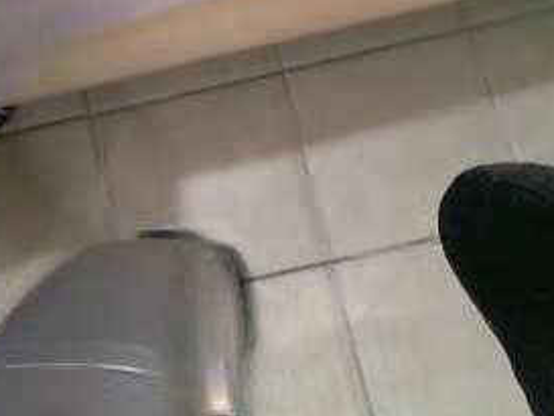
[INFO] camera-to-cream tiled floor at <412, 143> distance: 78.4 cm
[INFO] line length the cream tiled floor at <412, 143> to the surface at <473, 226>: 68.9 cm
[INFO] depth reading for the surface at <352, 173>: 77.4 cm
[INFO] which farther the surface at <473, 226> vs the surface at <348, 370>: The surface at <348, 370>
